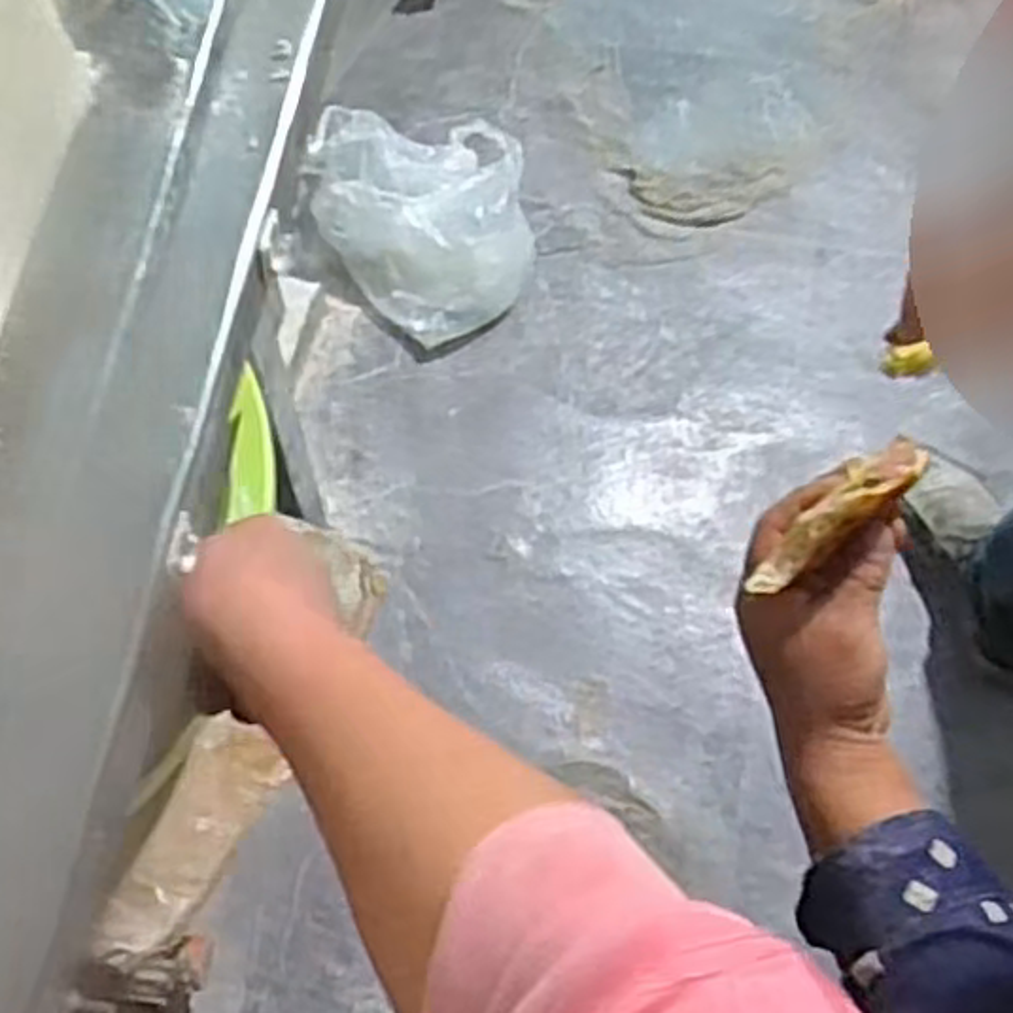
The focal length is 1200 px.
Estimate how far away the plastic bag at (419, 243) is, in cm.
135.3
